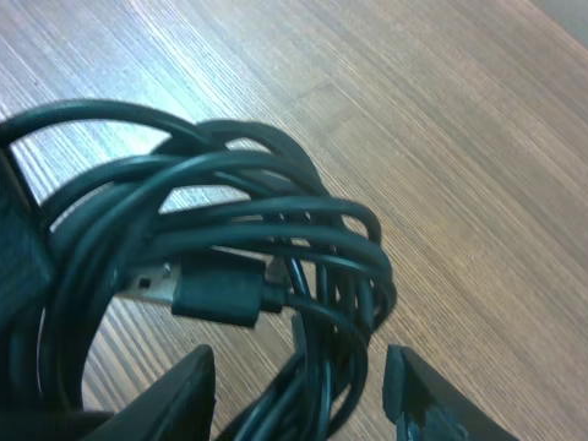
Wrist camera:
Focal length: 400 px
[request] How much distance separates the camera from pixel (504,391), in centimeters?
[reply] 25.7
[request] What's the camera depth reading for pixel (517,152), in centimeters?
[reply] 34.1
[request] Guess how far pixel (168,83) is from the lens. In centimeters, please.
[reply] 31.0
[request] So how far away from us is pixel (200,387) in this picture, in centimeters?
[reply] 8.1
[request] How far off is pixel (505,107) from whoever took this picture, in centimeters?
[reply] 36.0
